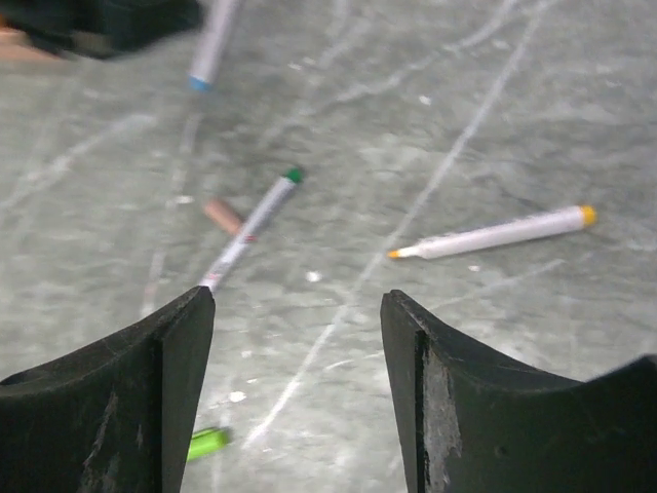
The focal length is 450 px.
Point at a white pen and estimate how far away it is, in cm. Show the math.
Position in the image: (543, 225)
Edge pixels: (391, 257), (596, 214)
Span in the image = √((596 - 391)² + (257 - 214)²) = 209 px
True span ≈ 11.4 cm
Distance = focal length × true span / span in the image = 450 × 11.4 / 209 = 24.5 cm
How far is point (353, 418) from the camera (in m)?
0.271
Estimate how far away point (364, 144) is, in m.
0.287
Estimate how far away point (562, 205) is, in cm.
25.0
